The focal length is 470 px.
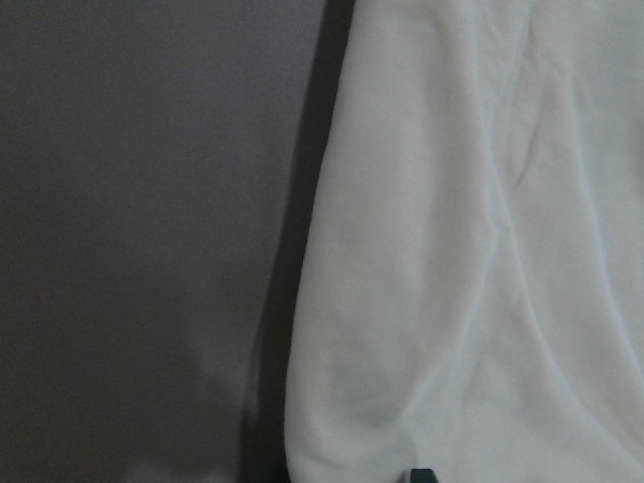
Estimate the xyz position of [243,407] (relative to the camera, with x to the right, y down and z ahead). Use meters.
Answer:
(-0.023, 0.048, 0.138)

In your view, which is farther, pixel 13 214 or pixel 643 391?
pixel 643 391

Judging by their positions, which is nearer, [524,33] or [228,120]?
[228,120]

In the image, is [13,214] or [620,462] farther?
[620,462]

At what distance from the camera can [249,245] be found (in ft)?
0.442

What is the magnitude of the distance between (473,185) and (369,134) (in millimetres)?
38

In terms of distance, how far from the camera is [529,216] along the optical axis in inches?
6.74

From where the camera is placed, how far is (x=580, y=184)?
0.180 m

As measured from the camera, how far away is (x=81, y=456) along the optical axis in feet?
0.397

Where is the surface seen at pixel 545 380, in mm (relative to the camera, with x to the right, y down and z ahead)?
(82, 50, 172)

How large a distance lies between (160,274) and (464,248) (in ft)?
0.298

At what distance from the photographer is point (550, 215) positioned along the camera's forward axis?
175mm

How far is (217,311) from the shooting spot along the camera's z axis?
0.133m

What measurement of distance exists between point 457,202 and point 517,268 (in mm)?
37

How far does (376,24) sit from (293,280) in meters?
0.079

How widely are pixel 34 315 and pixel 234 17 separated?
93 mm

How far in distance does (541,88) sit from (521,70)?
11 millimetres

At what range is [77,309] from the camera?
118 mm

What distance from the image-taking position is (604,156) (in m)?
0.189

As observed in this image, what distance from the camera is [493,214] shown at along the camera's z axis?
0.156 meters

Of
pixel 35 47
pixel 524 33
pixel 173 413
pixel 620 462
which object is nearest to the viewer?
pixel 35 47

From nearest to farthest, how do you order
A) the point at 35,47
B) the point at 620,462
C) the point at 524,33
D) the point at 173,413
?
the point at 35,47
the point at 173,413
the point at 524,33
the point at 620,462

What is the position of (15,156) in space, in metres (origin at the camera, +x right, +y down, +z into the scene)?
(-0.072, -0.021, 0.110)
